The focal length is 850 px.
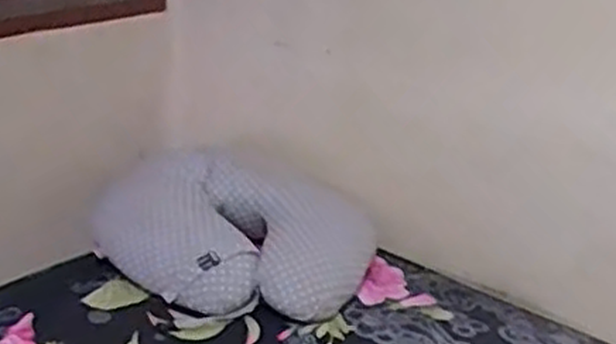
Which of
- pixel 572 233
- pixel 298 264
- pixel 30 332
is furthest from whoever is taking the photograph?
pixel 572 233

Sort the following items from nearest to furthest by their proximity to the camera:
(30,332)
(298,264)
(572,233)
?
(30,332) < (298,264) < (572,233)

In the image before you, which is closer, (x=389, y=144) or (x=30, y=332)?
(x=30, y=332)

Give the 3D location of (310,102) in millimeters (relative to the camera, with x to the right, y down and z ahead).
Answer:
(4, -138, 1678)

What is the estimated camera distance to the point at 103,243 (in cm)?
145.9

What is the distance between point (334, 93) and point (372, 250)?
32.8cm

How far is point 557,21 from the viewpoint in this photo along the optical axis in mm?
1519

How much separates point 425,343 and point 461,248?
0.963 feet

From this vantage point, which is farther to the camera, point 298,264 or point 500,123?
point 500,123

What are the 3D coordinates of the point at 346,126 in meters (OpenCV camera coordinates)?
(0.077, -0.091, 1.686)

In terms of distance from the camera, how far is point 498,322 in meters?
1.45

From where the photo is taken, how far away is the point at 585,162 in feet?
5.09

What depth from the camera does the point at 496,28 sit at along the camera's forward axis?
5.147 ft

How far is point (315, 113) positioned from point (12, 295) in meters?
0.66

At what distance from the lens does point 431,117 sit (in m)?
1.65

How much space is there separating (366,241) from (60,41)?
2.207ft

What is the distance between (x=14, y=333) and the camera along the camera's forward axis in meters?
1.27

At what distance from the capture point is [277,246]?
1448 mm

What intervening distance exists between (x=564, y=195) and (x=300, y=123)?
0.51 meters

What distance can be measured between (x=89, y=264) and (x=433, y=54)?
2.455ft

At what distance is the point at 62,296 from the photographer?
1373mm

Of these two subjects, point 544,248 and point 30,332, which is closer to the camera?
point 30,332

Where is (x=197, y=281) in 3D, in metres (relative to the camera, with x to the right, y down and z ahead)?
(-0.175, 0.173, 1.349)
